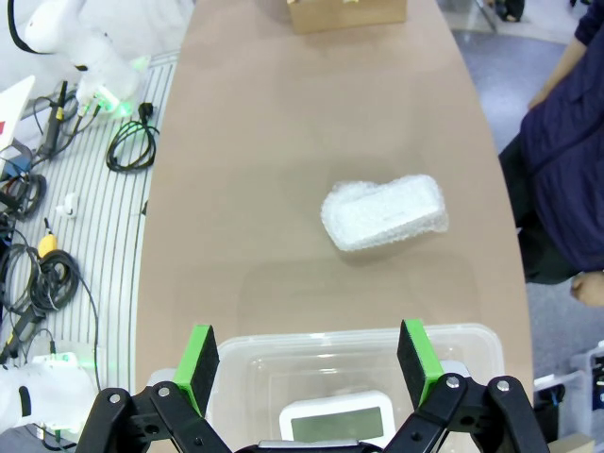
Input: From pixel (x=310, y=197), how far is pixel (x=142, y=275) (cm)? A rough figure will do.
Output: 30 cm
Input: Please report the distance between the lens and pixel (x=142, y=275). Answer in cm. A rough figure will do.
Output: 52 cm
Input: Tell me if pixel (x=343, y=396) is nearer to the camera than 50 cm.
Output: yes
